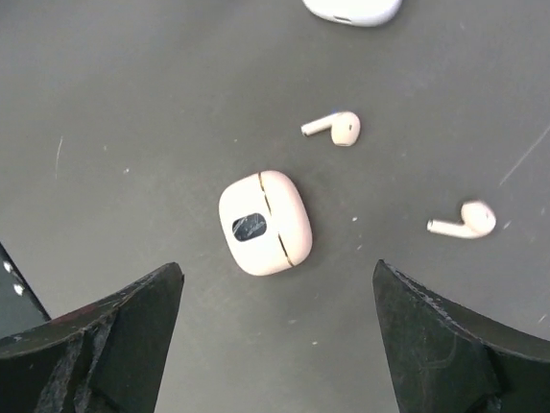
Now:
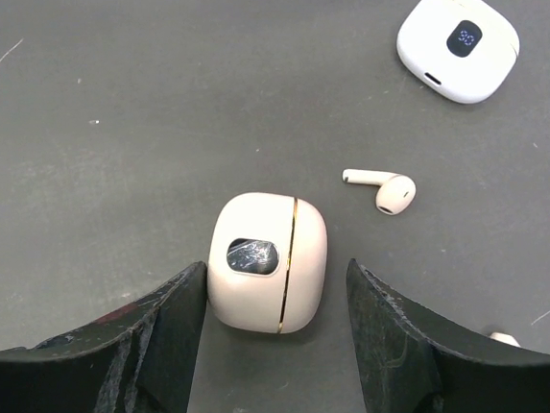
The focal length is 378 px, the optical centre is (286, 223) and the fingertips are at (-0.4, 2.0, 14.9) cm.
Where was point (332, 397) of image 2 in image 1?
[353, 293]
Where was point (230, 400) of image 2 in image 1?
[283, 316]
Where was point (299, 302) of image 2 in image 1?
[295, 241]
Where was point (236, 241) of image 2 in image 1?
[234, 222]
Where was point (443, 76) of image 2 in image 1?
[349, 13]
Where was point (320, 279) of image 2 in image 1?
[304, 220]
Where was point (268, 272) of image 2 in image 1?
[263, 232]
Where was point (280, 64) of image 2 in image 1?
[227, 66]
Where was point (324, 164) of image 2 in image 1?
[286, 128]
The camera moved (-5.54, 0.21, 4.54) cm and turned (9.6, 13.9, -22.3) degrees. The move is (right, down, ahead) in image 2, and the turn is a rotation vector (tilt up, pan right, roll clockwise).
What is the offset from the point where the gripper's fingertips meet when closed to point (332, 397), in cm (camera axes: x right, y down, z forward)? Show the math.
In image 1: (353, 293)
Lens distortion: small
Corrected for the turn = (353, 293) rotated by (-9.6, -13.9, 22.3) degrees = (218, 363)
Shift in x = 218 − 332 = -114 px
Pixels from centre = 218 − 286 = -68 px
Depth = (focal length × move right − pixels from centre × move ahead) / shift = (378 × (-5.54) − (-68) × 4.54) / (-114) = (-2094.12 − (-308.72)) / (-114) = -1785.4 / (-114) = 15.7 cm
Right of the camera = (x − centre x) × depth / focal length = (332 − 286) × 15.7 / 378 = 1.9 cm
Down from the camera = (y − centre y) × depth / focal length = (397 − 223) × 15.7 / 378 = 7.2 cm
Offset = (right, down, depth) − fingertips = (1.9, 7.2, 15.7) − (-0.4, 2.0, 14.9) = (2.3, 5.2, 0.8) cm
Would closing now pinch that exact spot? no
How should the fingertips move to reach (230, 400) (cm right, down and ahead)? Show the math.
In image 1: (283, 316)
Lens distortion: small
Corrected for the turn = (283, 316) rotated by (-9.6, -13.9, 22.3) degrees = (136, 363)
Shift in x = 136 − 230 = -94 px
Pixels from centre = 136 − 286 = -150 px
Depth = (focal length × move right − pixels from centre × move ahead) / shift = (378 × (-5.54) − (-150) × 4.54) / (-94) = (-2094.12 − (-681)) / (-94) = -1413.12 / (-94) = 15.0 cm
Right of the camera = (x − centre x) × depth / focal length = (230 − 286) × 15.0 / 378 = -2.2 cm
Down from the camera = (y − centre y) × depth / focal length = (400 − 223) × 15.0 / 378 = 7.0 cm
Offset = (right, down, depth) − fingertips = (-2.2, 7.0, 15.0) − (-0.4, 2.0, 14.9) = (-1.8, 5.0, 0.1) cm
Would closing now pinch that exact spot? no
